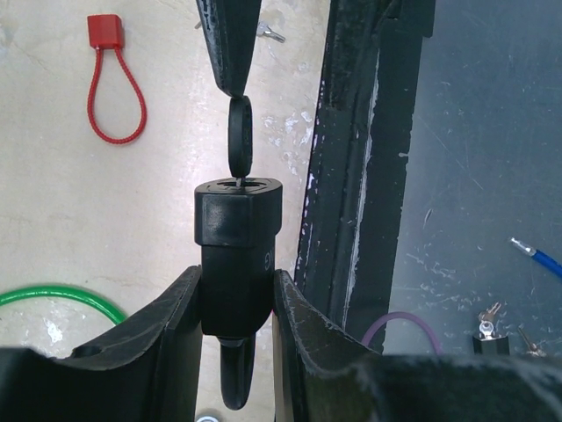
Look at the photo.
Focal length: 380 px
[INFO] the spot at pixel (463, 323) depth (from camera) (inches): 17.4
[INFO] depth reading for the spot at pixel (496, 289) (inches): 17.7
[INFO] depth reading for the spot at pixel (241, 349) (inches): 5.0
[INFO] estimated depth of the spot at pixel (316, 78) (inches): 17.4
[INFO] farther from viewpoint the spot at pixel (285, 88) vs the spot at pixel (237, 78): spot at pixel (285, 88)
